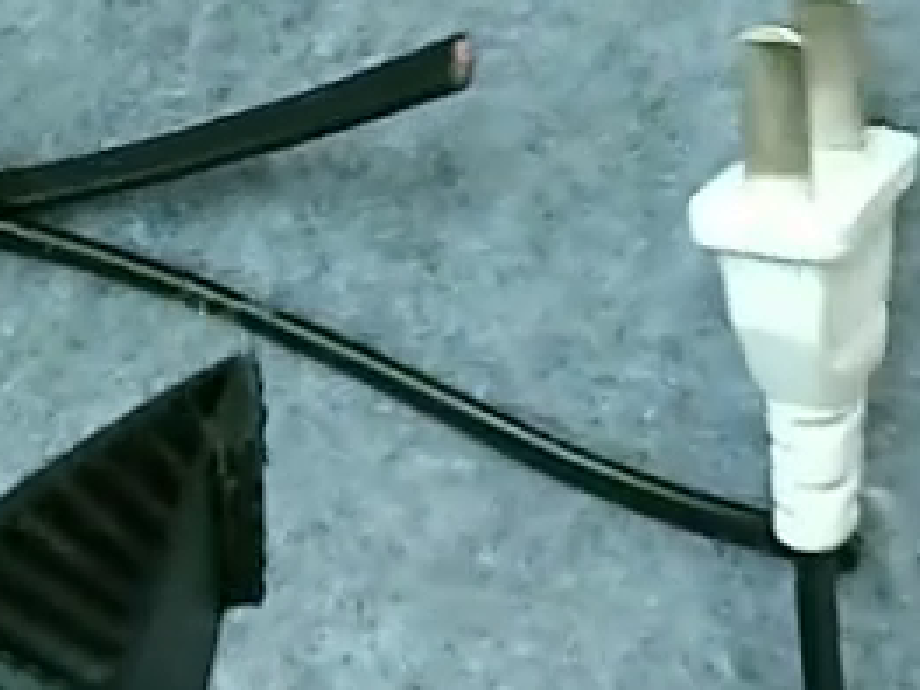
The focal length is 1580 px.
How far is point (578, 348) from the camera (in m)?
0.168
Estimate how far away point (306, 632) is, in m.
0.187
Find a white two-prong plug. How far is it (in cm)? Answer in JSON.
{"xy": [799, 222], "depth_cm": 14.8}
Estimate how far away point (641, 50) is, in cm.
15.7
